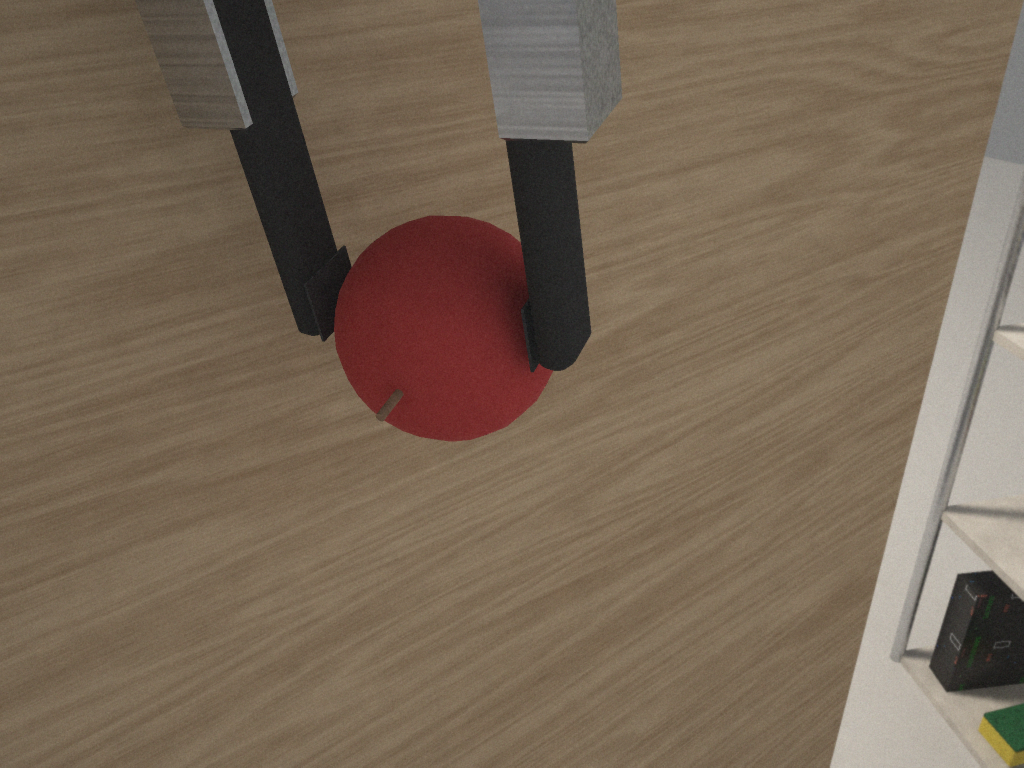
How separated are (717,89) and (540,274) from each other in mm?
212

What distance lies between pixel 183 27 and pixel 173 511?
159 millimetres

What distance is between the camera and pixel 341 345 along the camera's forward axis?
240 mm

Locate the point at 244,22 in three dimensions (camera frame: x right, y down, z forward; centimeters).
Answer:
(-6.2, -8.4, 20.9)

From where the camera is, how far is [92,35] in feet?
0.75

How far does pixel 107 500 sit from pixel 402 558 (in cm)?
12.8

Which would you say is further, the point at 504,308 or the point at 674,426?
the point at 674,426

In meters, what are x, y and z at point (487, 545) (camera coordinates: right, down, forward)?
(-0.011, 0.073, 0.404)

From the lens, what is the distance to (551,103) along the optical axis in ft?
0.59

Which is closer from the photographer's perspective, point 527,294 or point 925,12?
point 527,294

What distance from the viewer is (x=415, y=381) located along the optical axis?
229 millimetres

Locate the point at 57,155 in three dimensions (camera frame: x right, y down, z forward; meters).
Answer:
(-0.119, -0.060, 0.235)

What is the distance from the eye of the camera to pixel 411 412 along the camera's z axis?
0.779 ft

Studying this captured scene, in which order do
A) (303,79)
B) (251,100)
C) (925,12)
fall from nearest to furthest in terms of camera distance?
(251,100) < (303,79) < (925,12)

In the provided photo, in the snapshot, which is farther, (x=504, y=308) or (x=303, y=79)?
(x=303, y=79)

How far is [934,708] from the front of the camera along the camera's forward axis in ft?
4.71

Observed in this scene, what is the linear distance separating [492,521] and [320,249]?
0.19 m

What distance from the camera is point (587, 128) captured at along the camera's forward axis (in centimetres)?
18.1

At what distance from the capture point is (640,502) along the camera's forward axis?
0.47m

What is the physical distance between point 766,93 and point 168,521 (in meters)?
0.30

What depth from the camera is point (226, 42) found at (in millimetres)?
206

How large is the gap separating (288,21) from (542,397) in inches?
7.35

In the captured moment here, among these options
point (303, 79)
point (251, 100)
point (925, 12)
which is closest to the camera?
point (251, 100)
